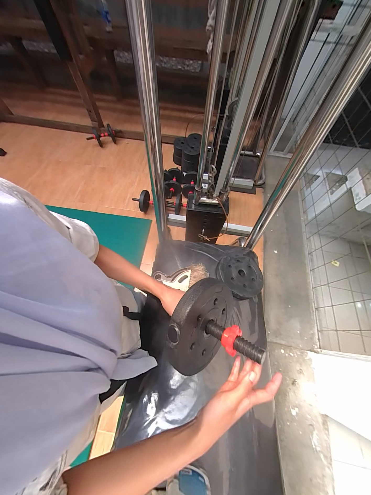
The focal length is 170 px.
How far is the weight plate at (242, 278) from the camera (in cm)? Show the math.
Opposite edges: (239, 252), (239, 299)
Actual size ≈ 18.6 cm
Size in the image = 299 - 252 = 47 px
Distance from the camera = focal length × actual size / size in the image = 170 × 18.6 / 47 = 67.3 cm
